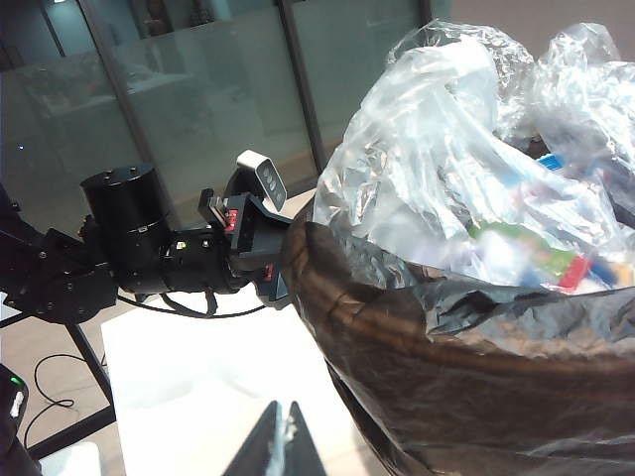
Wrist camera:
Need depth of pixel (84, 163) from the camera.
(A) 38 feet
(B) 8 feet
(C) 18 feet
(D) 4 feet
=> B
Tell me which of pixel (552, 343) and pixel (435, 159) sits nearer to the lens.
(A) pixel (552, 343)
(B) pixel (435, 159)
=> A
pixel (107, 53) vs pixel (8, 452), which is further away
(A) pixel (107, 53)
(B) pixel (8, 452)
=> A
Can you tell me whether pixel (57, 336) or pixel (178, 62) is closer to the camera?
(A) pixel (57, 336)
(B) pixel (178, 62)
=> A
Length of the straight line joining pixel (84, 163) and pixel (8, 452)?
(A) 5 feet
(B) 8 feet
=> B
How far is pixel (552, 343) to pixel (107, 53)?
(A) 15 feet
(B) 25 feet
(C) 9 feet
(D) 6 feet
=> C
